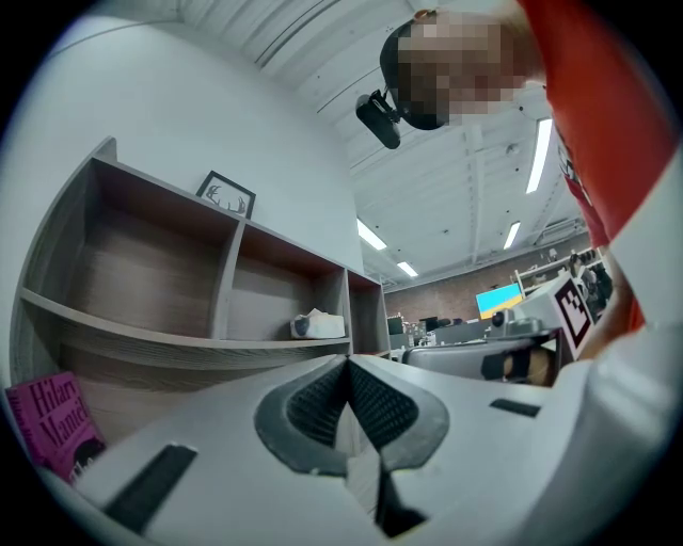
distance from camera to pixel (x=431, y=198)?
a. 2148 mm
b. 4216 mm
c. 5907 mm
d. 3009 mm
a.
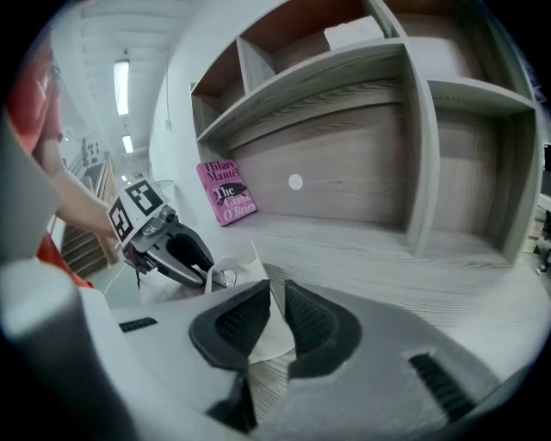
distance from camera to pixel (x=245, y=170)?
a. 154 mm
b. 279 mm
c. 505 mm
c.
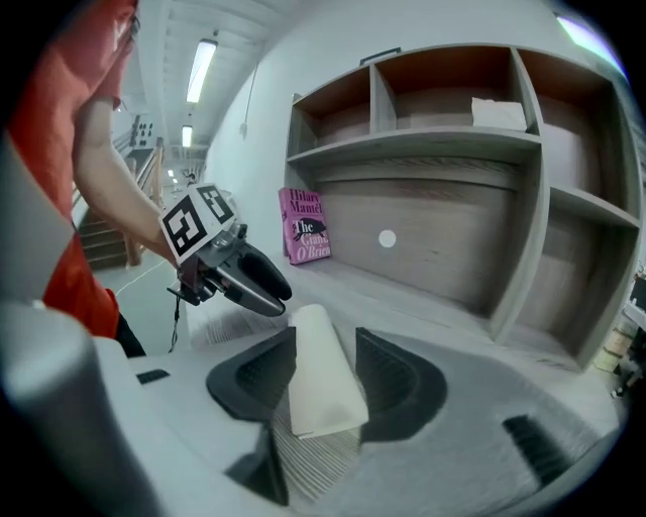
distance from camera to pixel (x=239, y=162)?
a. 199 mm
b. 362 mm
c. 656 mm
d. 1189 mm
d.
